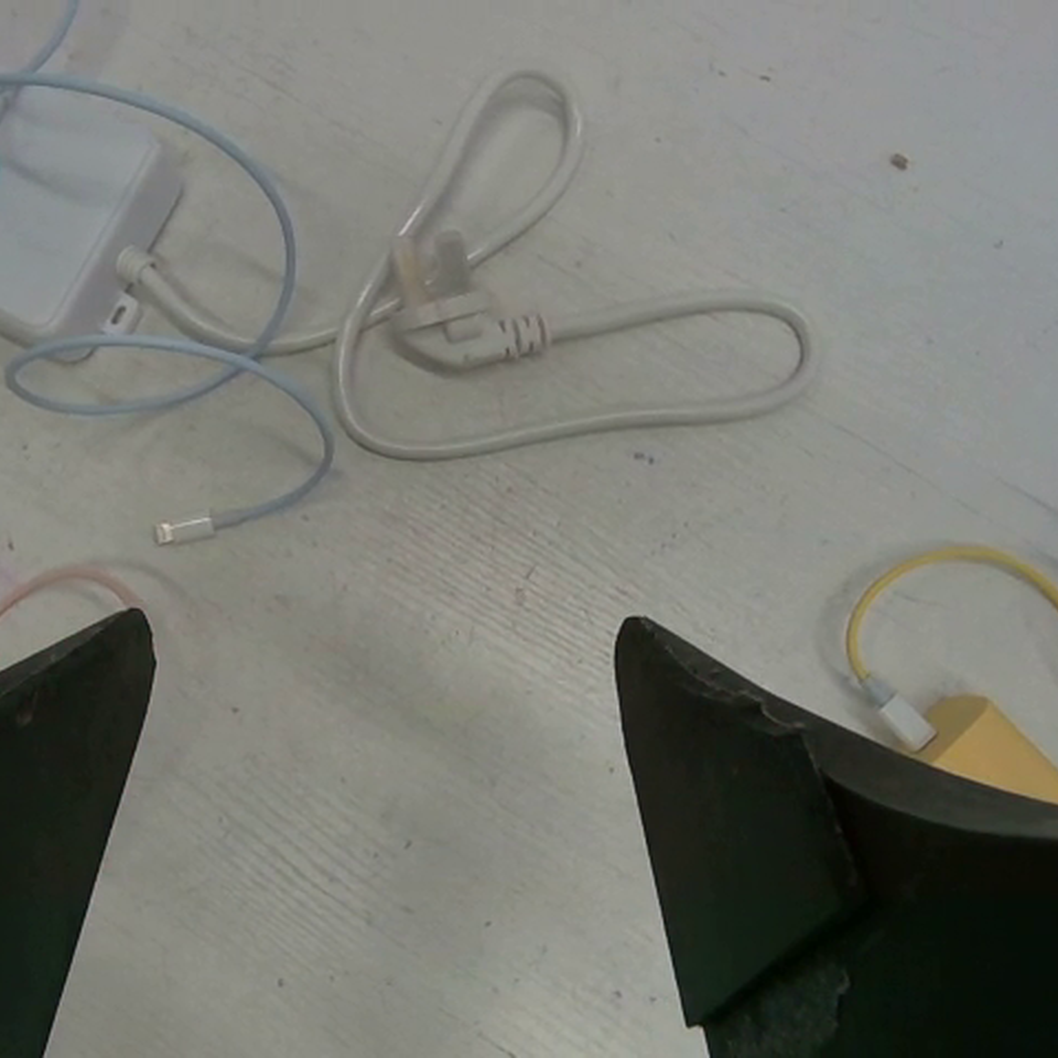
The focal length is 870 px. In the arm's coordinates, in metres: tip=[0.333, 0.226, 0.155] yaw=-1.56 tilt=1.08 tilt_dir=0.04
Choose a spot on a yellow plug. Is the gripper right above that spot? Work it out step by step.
Yellow plug: pixel (977, 743)
Going straight down, the gripper lands at: (418, 671)
Offset right in the image ≈ 0.164 m
Offset up in the image ≈ -0.022 m
Image right, in the arm's axes = (cos(yaw), sin(yaw)) = (cos(-1.56), sin(-1.56)) = (0.011, -1.000)
Image up, in the arm's axes = (-sin(yaw), cos(yaw)) = (1.000, 0.011)
Move = offset right * image right + offset up * image up = 0.164 * (0.011, -1.000) + (-0.022) * (1.000, 0.011) = (-0.020, -0.164) m
New position = tip + move = (0.333, 0.226) + (-0.020, -0.164) = (0.313, 0.062) m
Length of the move = sqrt((-0.020)^2 + (-0.164)^2) = 0.165 m
Lined up (within 0.02 m)? 0.165 >= 0.02, so no
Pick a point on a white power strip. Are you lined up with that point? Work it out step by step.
White power strip: pixel (12, 221)
Going straight down, the gripper lands at: (418, 671)
Offset right in the image ≈ -0.130 m
Offset up in the image ≈ 0.142 m
Image right, in the arm's axes = (cos(yaw), sin(yaw)) = (cos(-1.56), sin(-1.56)) = (0.011, -1.000)
Image up, in the arm's axes = (-sin(yaw), cos(yaw)) = (1.000, 0.011)
Move = offset right * image right + offset up * image up = -0.130 * (0.011, -1.000) + 0.142 * (1.000, 0.011) = (0.141, 0.132) m
New position = tip + move = (0.333, 0.226) + (0.141, 0.132) = (0.474, 0.358) m
Length of the move = sqrt(0.141^2 + 0.132^2) = 0.193 m
Lined up (within 0.02 m)? 0.193 >= 0.02, so no
